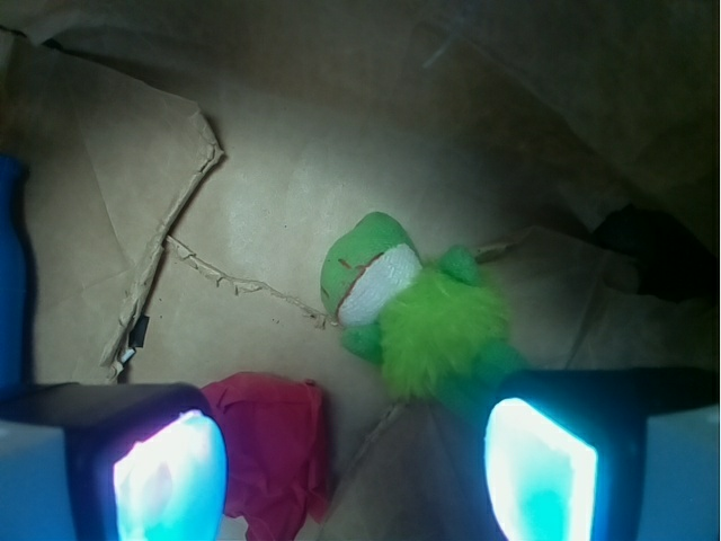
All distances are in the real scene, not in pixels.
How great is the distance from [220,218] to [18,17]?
10.8 centimetres

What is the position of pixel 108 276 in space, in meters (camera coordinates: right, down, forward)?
(-0.094, 0.000, 0.146)

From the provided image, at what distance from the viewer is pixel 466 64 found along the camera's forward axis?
10.2cm

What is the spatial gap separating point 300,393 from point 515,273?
8.2cm

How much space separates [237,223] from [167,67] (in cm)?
6.9

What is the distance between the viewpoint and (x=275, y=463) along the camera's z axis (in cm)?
10.3

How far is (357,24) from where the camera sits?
10.7 cm

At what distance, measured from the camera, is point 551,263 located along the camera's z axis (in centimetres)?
12.1

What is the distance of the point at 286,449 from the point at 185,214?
0.312 ft

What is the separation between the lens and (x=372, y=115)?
0.430ft

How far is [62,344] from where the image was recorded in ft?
0.48

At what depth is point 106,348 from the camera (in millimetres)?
145

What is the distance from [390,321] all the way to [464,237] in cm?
4.8

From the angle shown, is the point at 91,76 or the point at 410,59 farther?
the point at 91,76

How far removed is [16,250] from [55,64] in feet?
0.28

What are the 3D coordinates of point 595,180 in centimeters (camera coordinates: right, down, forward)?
(7.8, -2.9, 11.0)

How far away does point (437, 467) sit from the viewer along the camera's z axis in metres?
0.13

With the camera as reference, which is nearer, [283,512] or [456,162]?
[283,512]

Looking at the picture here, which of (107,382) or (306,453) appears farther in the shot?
(107,382)

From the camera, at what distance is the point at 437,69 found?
4.31 inches

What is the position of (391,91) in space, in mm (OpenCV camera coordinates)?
(16, -62, 123)
